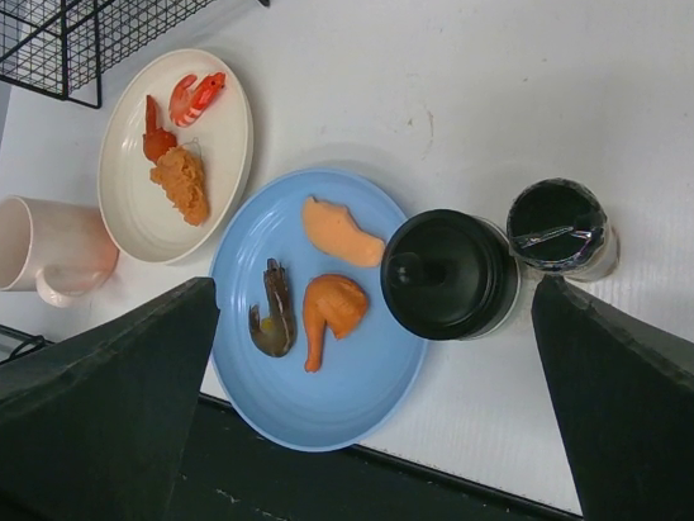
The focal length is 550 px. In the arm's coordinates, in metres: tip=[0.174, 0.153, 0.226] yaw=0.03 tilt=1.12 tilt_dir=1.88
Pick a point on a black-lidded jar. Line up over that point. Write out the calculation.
Black-lidded jar: at (451, 273)
Going straight down, the gripper lands at: (502, 296)
Error right in the image ≈ -0.022 m
Error up in the image ≈ 0.011 m
Image right, in the arm's axes = (cos(yaw), sin(yaw)) = (cos(0.03), sin(0.03)) = (1.000, 0.030)
Image up, in the arm's axes = (-sin(yaw), cos(yaw)) = (-0.030, 1.000)
Move = error right × image right + error up × image up = -0.022 × (1.000, 0.030) + 0.011 × (-0.030, 1.000) = (-0.022, 0.010) m
Target = tip + move = (0.174, 0.153) + (-0.022, 0.010) = (0.152, 0.163) m
Length of the move = √((-0.022)² + 0.010²) = 0.024 m
Lined up already (within 0.02 m)? 0.024 ≥ 0.02, so no
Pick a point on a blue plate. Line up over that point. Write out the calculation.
Blue plate: at (321, 410)
Going straight down, the gripper lands at: (502, 296)
Error right in the image ≈ -0.170 m
Error up in the image ≈ -0.077 m
Image right, in the arm's axes = (cos(yaw), sin(yaw)) = (cos(0.03), sin(0.03)) = (1.000, 0.030)
Image up, in the arm's axes = (-sin(yaw), cos(yaw)) = (-0.030, 1.000)
Move = error right × image right + error up × image up = -0.170 × (1.000, 0.030) + (-0.077) × (-0.030, 1.000) = (-0.168, -0.082) m
Target = tip + move = (0.174, 0.153) + (-0.168, -0.082) = (0.006, 0.071) m
Length of the move = √((-0.168)² + (-0.082)²) = 0.187 m
Lined up already (within 0.02 m)? 0.187 ≥ 0.02, so no
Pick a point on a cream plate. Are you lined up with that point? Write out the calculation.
Cream plate: at (152, 235)
Going straight down, the gripper lands at: (502, 296)
Error right in the image ≈ -0.367 m
Error up in the image ≈ 0.066 m
Image right, in the arm's axes = (cos(yaw), sin(yaw)) = (cos(0.03), sin(0.03)) = (1.000, 0.030)
Image up, in the arm's axes = (-sin(yaw), cos(yaw)) = (-0.030, 1.000)
Move = error right × image right + error up × image up = -0.367 × (1.000, 0.030) + 0.066 × (-0.030, 1.000) = (-0.369, 0.055) m
Target = tip + move = (0.174, 0.153) + (-0.369, 0.055) = (-0.195, 0.208) m
Length of the move = √((-0.369)² + 0.055²) = 0.373 m
Lined up (within 0.02 m)? 0.373 ≥ 0.02, so no
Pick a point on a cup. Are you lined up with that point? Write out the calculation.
Cup: at (48, 251)
Going straight down, the gripper lands at: (502, 296)
Error right in the image ≈ -0.420 m
Error up in the image ≈ 0.048 m
Image right, in the arm's axes = (cos(yaw), sin(yaw)) = (cos(0.03), sin(0.03)) = (1.000, 0.030)
Image up, in the arm's axes = (-sin(yaw), cos(yaw)) = (-0.030, 1.000)
Move = error right × image right + error up × image up = -0.420 × (1.000, 0.030) + 0.048 × (-0.030, 1.000) = (-0.421, 0.035) m
Target = tip + move = (0.174, 0.153) + (-0.421, 0.035) = (-0.247, 0.188) m
Length of the move = √((-0.421)² + 0.035²) = 0.422 m
Lined up (within 0.02 m)? 0.422 ≥ 0.02, so no
